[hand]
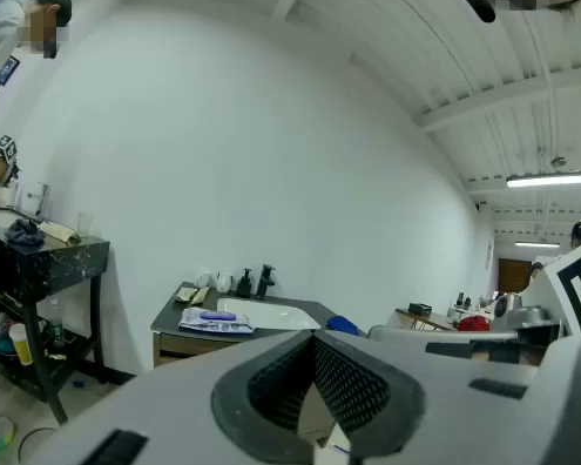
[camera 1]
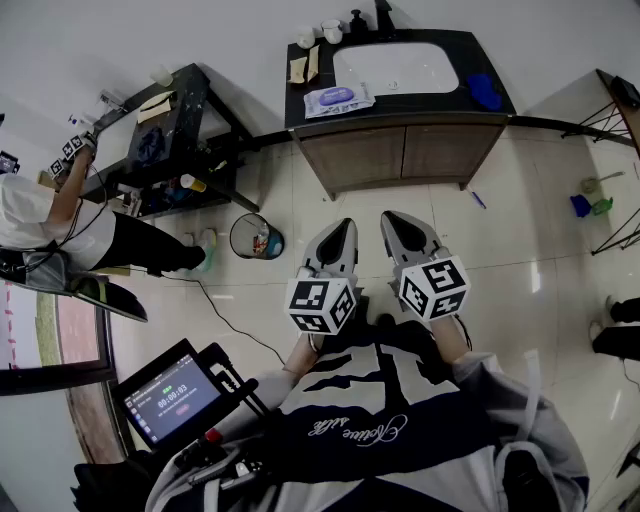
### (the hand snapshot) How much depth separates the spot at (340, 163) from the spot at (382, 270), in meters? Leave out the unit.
0.17

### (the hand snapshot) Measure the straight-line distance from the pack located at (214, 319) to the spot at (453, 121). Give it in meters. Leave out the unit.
2.47

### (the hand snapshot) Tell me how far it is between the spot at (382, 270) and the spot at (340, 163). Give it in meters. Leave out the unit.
0.86

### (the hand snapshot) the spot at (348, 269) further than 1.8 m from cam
no

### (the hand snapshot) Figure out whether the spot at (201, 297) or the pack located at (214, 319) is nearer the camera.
pack located at (214, 319)

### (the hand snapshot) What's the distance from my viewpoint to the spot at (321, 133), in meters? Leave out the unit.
1.02

